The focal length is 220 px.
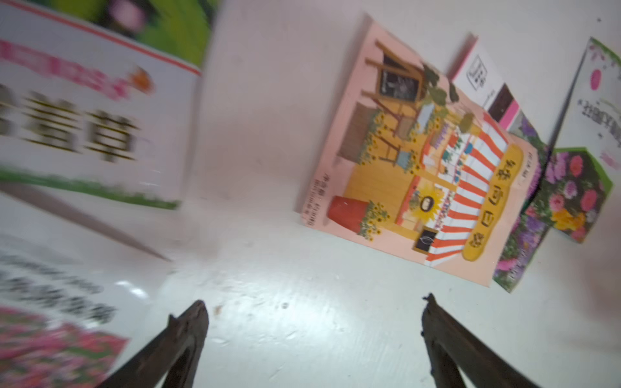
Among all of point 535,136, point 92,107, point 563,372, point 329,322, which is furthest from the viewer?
point 563,372

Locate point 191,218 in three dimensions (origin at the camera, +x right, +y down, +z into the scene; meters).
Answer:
(-0.064, 0.014, 0.115)

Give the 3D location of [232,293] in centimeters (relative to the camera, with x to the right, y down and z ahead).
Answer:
(-4.7, 5.6, 12.7)

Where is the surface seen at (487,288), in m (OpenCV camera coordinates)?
(0.153, 0.080, 0.188)

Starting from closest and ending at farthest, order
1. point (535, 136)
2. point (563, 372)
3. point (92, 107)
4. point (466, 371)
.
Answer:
point (466, 371) < point (92, 107) < point (535, 136) < point (563, 372)

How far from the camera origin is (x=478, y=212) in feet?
0.555

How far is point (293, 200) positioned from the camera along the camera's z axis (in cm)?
12.9

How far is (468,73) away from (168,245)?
8.45 inches

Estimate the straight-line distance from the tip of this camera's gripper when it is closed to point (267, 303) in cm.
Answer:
5.0

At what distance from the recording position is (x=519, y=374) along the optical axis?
0.059 m

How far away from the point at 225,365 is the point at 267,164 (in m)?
0.117

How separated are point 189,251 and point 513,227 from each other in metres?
0.250

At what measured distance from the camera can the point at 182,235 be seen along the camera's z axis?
115 mm

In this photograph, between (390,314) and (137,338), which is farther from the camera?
(390,314)

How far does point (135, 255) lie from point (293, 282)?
0.086m

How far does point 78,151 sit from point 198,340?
0.096 m

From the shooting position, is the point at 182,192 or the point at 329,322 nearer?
the point at 182,192

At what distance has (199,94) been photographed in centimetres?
10.8

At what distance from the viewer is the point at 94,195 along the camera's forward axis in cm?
10.2

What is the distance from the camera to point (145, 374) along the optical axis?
2.46 inches

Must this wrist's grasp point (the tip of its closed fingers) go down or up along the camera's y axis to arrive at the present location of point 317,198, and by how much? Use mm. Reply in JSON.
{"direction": "up", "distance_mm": 46}

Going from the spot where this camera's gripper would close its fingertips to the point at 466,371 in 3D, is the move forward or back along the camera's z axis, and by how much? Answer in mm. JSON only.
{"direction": "back", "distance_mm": 27}

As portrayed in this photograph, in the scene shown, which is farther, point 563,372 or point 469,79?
point 563,372

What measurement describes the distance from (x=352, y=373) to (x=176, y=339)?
0.138 meters

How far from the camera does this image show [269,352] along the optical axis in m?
0.139

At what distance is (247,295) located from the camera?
130 millimetres

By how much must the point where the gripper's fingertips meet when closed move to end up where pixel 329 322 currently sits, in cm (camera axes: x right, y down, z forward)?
(1.2, 3.3, 5.3)
